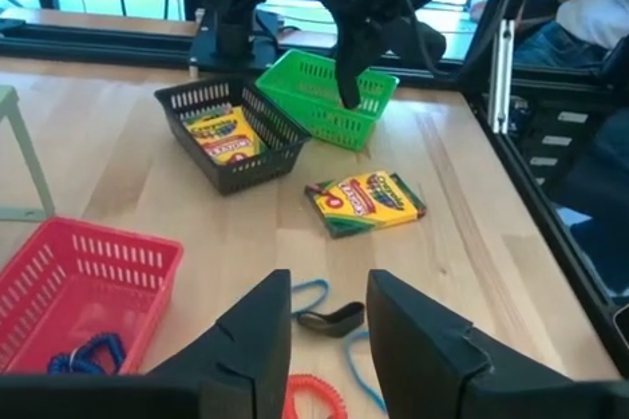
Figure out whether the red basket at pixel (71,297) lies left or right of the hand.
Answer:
left
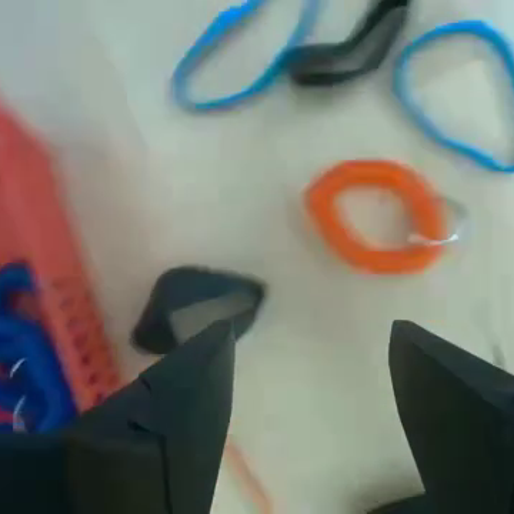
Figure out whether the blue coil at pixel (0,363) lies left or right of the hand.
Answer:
left
